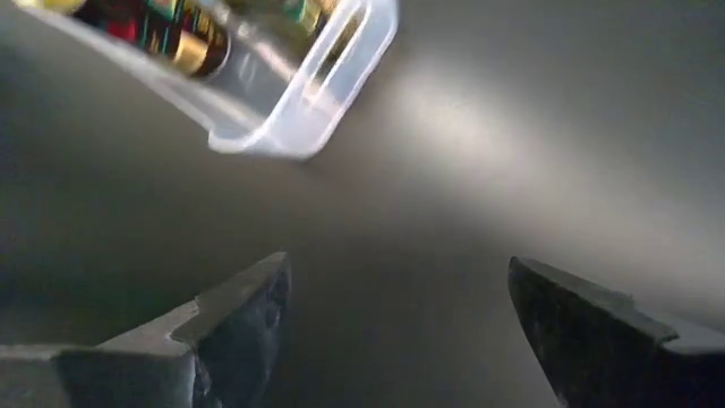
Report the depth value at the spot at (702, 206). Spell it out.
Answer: Twenty centimetres.
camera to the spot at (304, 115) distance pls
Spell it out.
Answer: Nineteen centimetres.
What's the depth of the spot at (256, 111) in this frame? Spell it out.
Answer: Twenty-six centimetres.
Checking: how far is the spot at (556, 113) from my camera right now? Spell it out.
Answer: Twenty-two centimetres.
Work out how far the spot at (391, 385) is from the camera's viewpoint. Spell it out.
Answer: Twenty-three centimetres.
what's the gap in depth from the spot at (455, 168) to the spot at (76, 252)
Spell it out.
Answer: Six centimetres.
